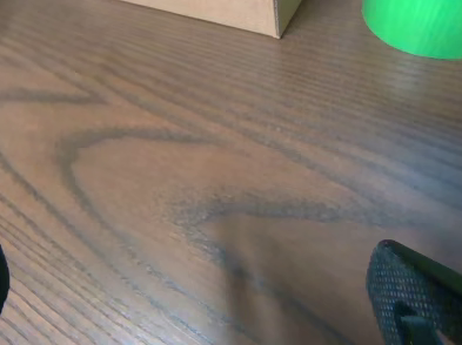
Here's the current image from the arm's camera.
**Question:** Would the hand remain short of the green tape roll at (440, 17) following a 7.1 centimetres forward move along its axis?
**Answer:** Yes.

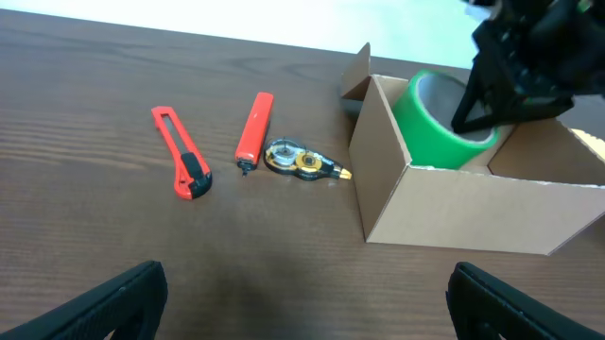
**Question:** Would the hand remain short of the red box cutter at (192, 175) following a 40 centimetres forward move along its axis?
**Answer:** No.

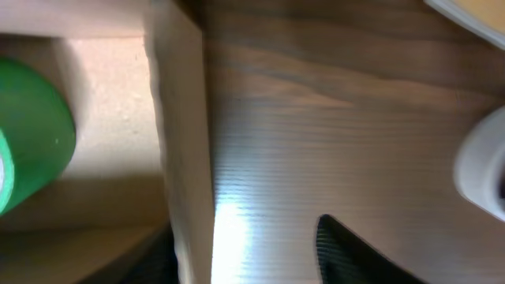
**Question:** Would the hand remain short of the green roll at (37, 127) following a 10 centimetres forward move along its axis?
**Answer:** No.

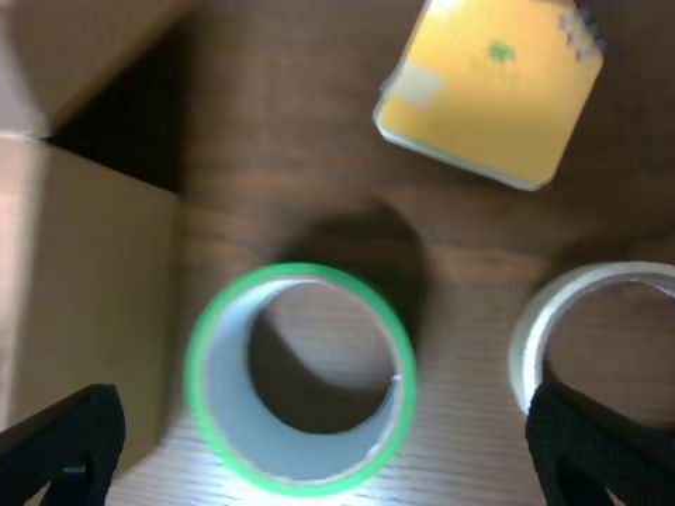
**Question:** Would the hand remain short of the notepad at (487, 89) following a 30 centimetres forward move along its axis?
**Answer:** No.

